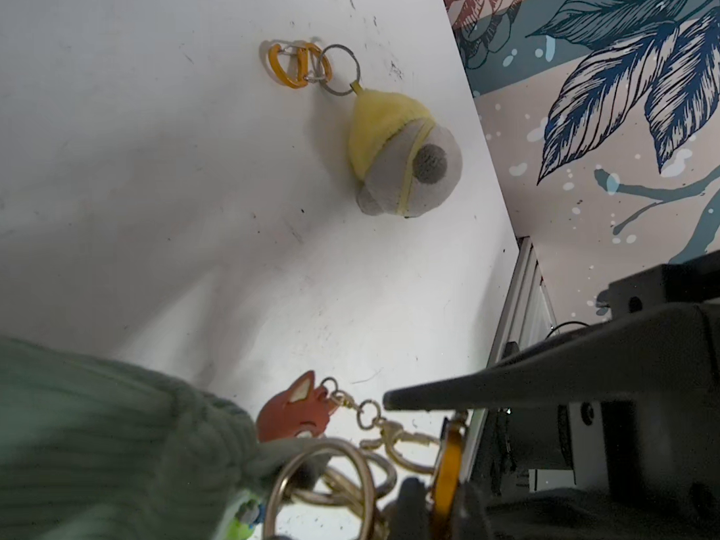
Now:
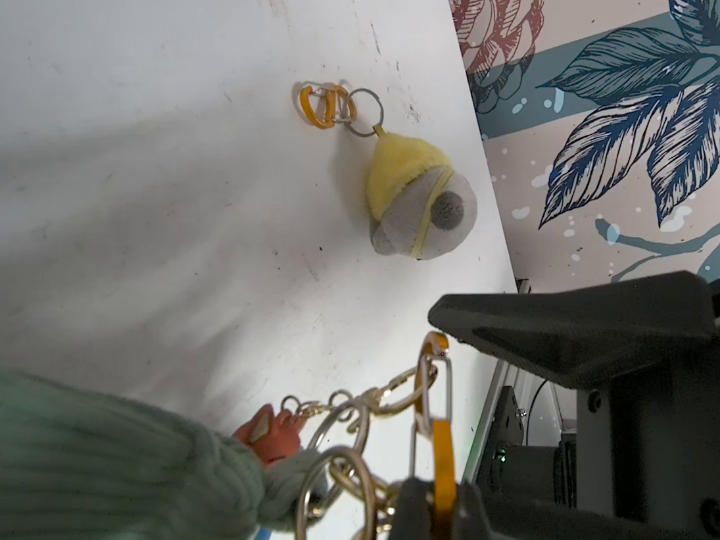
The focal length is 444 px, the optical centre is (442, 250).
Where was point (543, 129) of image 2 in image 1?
[536, 80]
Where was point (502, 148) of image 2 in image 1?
[494, 103]
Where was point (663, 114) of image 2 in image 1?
[659, 53]
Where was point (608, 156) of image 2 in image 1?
[604, 103]
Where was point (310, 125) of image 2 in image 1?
[281, 85]
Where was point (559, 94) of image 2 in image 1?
[550, 42]
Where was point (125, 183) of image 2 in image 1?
[85, 149]
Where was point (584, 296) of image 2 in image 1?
moved
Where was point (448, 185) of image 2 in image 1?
[429, 138]
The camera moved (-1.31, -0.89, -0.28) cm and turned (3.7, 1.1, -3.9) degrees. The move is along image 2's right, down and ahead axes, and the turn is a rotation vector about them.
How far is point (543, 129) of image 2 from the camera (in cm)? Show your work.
Match in image 1: (536, 80)
Lens distortion: small, but non-square pixels can throw off triangulation
Depth by eye ≈ 60.9 cm
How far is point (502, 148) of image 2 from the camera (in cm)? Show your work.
Match in image 1: (494, 103)
Lens distortion: small, but non-square pixels can throw off triangulation
Depth by eye ≈ 63.8 cm
